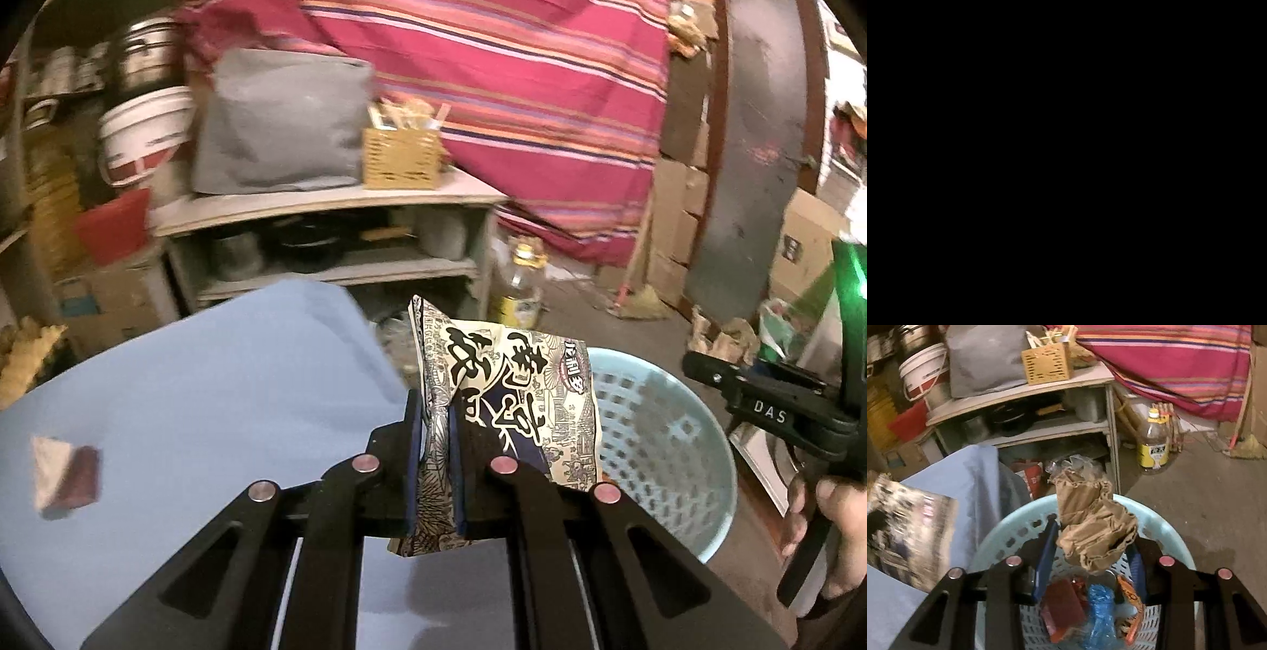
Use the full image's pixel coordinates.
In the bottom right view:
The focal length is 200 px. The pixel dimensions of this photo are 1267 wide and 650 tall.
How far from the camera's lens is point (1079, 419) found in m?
0.779

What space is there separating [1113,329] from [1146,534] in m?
0.901

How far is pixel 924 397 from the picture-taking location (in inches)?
29.61

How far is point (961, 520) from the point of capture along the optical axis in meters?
0.299

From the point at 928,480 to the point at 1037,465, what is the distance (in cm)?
58.6

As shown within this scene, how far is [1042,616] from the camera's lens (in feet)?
1.031

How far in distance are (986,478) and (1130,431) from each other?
0.798 m

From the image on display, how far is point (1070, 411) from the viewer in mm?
790

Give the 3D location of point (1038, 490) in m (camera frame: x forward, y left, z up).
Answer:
(0.977, 0.139, -0.016)

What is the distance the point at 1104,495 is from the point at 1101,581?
0.910 ft

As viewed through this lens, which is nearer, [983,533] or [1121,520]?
[1121,520]

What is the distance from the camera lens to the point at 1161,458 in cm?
90.8

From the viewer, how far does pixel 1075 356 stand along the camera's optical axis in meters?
0.651

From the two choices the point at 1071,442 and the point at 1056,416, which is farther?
the point at 1071,442

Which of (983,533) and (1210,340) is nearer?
(983,533)

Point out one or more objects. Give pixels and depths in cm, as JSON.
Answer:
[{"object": "crumpled brown paper bag", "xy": [1092, 517], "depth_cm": 10.2}, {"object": "orange wrapper", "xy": [1133, 600], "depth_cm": 31.5}, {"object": "basket", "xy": [1003, 536], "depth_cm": 24.9}, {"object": "red wrapper", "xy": [1062, 609], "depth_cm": 30.3}, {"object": "yellow-labelled bottle", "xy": [1154, 442], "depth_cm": 87.0}, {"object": "blue plastic bag", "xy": [1100, 619], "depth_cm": 27.1}]

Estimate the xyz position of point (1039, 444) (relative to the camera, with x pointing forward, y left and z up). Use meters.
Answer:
(0.979, 0.137, 0.208)

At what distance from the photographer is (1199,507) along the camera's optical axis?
76.3 cm
